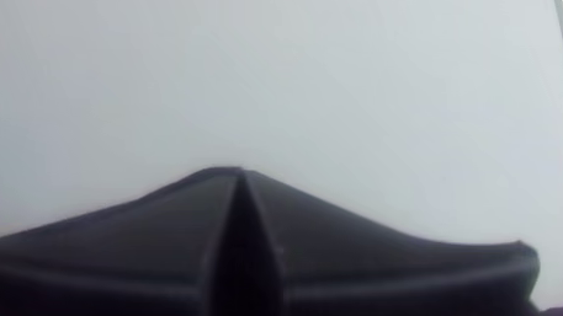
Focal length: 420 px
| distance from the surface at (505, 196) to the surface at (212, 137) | 49.6 centimetres. |
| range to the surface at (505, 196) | 65.4 centimetres. |
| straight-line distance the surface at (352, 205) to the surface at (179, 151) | 26.6 centimetres. |
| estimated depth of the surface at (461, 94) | 62.5 centimetres. |
